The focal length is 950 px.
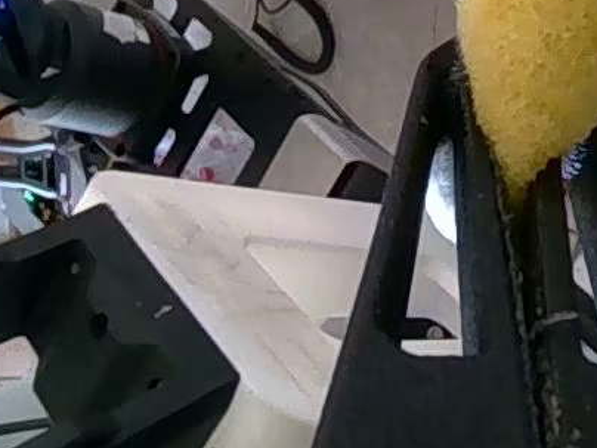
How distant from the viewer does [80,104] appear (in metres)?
0.638

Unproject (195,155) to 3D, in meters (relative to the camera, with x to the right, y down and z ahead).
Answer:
(-0.069, -0.048, 0.667)

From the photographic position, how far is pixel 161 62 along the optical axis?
673mm

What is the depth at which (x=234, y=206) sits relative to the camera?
405 mm

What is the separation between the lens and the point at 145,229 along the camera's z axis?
34.1 centimetres

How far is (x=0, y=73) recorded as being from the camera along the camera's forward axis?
575 millimetres

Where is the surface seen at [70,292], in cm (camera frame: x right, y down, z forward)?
(-7.4, 2.1, 33.0)

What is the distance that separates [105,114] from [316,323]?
0.353m

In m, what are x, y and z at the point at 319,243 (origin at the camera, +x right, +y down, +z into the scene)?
(0.010, 0.007, 0.411)

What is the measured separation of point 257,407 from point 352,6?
5.477ft

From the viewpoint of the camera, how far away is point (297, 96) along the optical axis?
0.616m

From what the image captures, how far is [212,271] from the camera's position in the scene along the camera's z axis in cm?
33.9

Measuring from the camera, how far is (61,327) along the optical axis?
32.9cm

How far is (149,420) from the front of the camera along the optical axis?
28.2 centimetres
